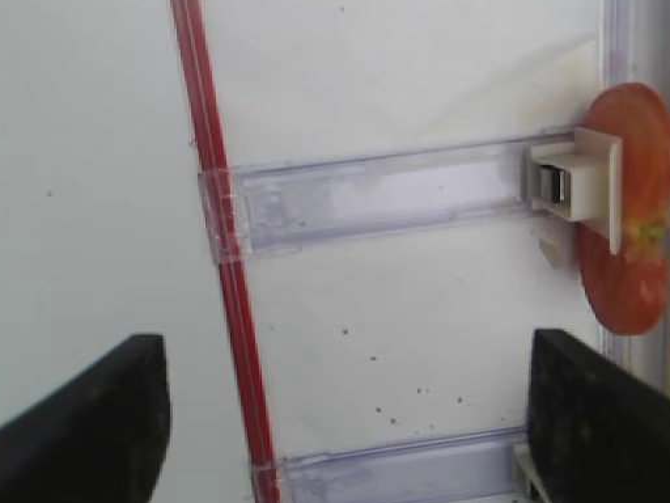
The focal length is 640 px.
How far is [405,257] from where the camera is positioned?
0.908 ft

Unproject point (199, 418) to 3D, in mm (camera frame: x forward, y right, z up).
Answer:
(295, -61, -75)

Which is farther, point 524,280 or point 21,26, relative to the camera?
point 524,280

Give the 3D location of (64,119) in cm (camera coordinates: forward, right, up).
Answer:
(25.1, -10.5, 5.1)

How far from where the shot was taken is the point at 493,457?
0.311 m

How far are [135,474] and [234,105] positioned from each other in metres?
0.174

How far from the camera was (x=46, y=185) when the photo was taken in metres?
0.259

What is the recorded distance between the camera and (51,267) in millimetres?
269

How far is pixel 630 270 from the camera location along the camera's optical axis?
0.749 feet

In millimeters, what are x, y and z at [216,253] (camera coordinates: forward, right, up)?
(271, -50, -1)

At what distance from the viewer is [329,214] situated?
0.882 ft

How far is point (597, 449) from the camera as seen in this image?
9.3 cm

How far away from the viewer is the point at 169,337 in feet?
0.925

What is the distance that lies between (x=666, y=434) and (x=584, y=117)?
0.678 ft

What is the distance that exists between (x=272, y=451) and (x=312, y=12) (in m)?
0.194

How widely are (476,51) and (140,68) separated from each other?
131 millimetres

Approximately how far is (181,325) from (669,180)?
0.650 feet

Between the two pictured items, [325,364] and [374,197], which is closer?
[374,197]

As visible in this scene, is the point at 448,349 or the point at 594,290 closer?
the point at 594,290

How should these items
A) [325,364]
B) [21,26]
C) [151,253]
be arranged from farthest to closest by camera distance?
[325,364] > [151,253] > [21,26]

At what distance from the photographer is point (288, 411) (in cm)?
29.7

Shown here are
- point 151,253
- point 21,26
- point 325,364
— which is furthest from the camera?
point 325,364

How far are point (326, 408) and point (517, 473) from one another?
3.79 inches
